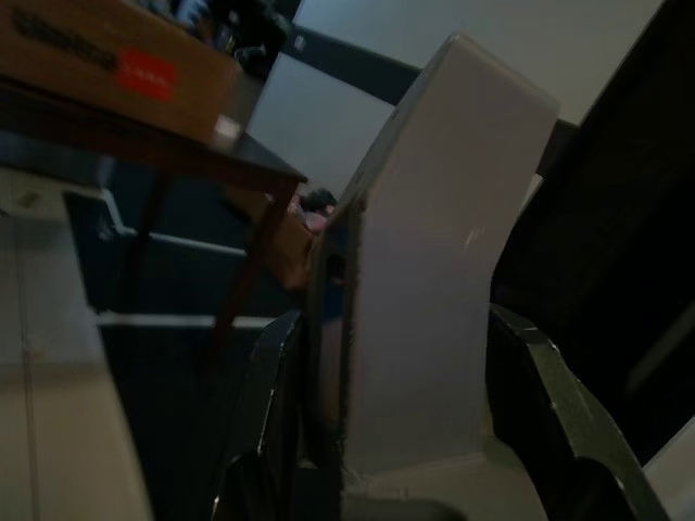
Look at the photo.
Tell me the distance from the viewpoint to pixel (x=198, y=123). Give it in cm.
89.4
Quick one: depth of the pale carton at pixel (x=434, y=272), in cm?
7.8
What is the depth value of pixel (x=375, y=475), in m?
0.071
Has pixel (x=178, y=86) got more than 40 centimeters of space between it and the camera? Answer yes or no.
yes
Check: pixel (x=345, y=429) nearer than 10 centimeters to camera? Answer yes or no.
yes
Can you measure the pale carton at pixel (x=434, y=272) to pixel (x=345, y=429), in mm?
30
